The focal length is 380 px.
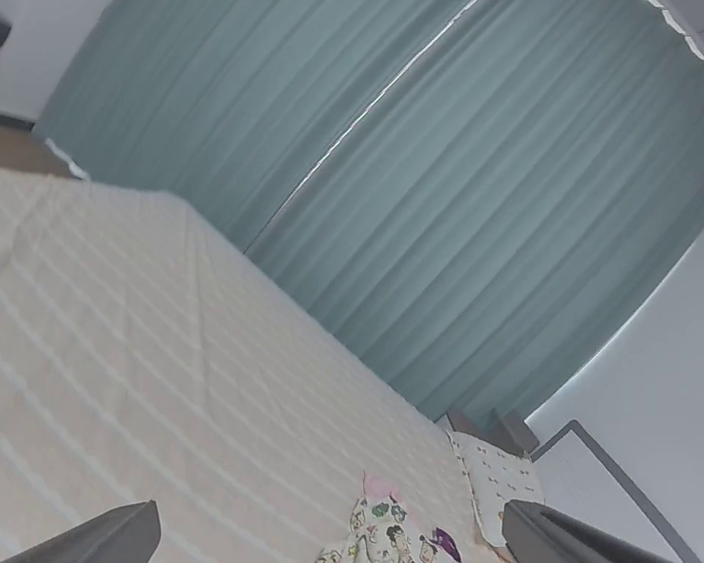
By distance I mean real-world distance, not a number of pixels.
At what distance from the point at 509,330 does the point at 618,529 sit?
1.055m

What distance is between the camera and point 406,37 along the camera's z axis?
65.90 inches

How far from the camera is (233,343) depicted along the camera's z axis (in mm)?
893

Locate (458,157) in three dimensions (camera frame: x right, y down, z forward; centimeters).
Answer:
(50.0, -58.7, 174.8)

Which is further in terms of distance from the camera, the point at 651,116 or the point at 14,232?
the point at 651,116

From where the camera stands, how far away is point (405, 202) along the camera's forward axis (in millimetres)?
1795

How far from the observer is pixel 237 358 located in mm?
850

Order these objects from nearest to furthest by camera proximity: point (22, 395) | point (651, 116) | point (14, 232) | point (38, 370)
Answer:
point (22, 395), point (38, 370), point (14, 232), point (651, 116)

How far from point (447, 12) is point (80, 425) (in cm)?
211.2

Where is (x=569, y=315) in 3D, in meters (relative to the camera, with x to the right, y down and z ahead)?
(1.124, 0.155, 1.821)

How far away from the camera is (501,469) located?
1354 millimetres

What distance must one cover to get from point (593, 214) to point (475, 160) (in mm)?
661

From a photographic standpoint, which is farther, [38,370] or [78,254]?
[78,254]

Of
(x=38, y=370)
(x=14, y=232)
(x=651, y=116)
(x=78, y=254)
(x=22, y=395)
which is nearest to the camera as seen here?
(x=22, y=395)

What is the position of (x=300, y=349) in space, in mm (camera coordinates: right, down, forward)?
(-162, 214, 1173)

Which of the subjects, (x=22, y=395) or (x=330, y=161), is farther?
(x=330, y=161)

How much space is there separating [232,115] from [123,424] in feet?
5.556

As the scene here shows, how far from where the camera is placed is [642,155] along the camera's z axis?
1.675 metres

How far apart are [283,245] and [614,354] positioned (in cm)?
176.0

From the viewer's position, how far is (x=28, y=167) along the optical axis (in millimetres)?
1491

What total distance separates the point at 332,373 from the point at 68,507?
938 millimetres

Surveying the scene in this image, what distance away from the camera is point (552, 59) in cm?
164.3

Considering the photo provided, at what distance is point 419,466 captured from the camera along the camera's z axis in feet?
3.600
